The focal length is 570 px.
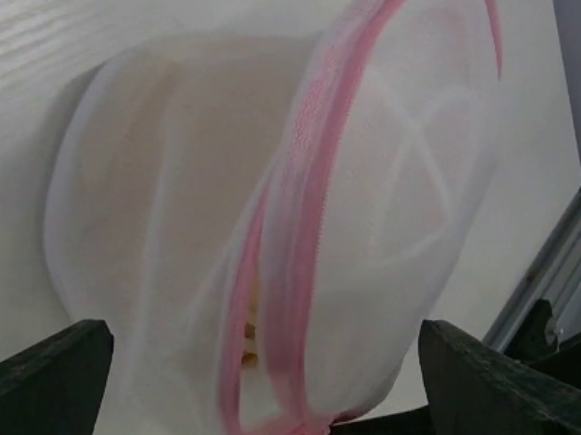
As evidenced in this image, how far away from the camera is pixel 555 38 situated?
23.16 inches

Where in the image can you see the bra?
(246,333)

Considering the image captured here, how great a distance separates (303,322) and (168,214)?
13.1 cm

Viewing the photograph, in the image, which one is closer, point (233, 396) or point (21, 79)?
point (233, 396)

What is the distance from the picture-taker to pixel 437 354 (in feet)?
0.43

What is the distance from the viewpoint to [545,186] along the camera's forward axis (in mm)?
595

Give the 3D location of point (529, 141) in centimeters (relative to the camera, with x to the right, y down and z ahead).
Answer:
(23.1, -7.3, 55.9)

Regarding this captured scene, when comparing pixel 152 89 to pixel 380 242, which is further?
pixel 152 89

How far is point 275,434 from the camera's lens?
6.80 inches

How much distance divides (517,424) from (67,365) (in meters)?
0.09

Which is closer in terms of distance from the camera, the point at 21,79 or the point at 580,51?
the point at 21,79

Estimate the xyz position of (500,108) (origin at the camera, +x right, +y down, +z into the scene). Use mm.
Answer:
(185, -95, 512)

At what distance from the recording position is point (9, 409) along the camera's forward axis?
0.09 m

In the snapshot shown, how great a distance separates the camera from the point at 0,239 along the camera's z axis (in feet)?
0.73

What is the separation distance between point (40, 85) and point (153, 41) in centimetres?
5.9

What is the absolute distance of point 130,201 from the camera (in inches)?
10.07

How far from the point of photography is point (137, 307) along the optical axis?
0.26 metres

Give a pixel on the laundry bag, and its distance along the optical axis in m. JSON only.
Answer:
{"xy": [398, 186], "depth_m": 0.179}

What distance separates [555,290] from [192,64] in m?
0.51
